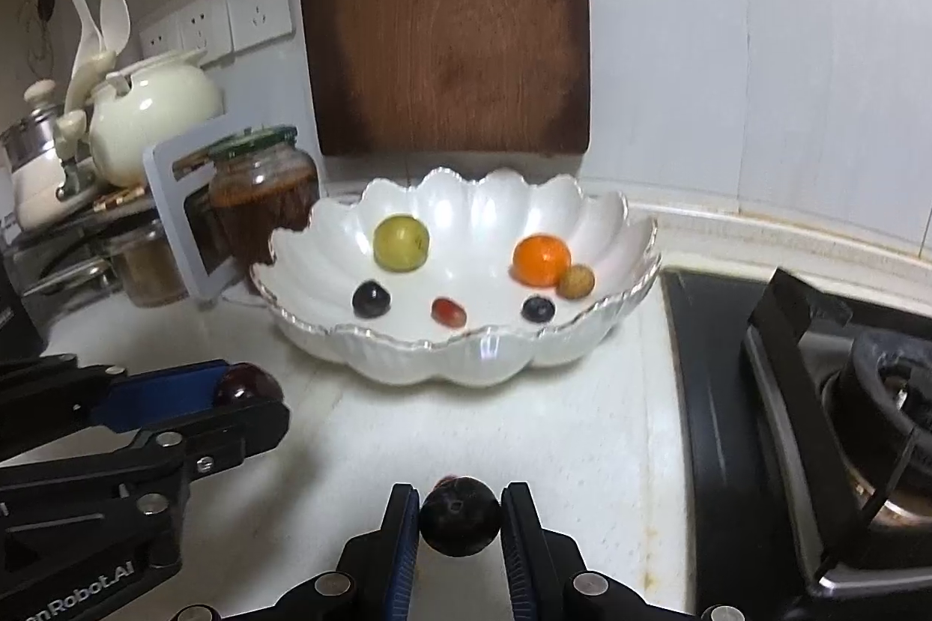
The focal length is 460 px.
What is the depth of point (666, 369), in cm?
27.7
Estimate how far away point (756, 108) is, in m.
0.30
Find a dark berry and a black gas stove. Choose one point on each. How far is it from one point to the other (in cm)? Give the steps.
Dark berry: at (458, 517), depth ~ 11.5 cm
Black gas stove: at (828, 551), depth ~ 13.6 cm
Difference in the image plane ~ 15.9 cm
Depth difference = 13.6 - 11.5 = 2.1 cm
Total distance = sqrt(difference in the image plane**2 + depth difference**2) = sqrt(15.9**2 + 2.1**2) = 16.0 cm
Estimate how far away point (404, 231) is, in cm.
36.4
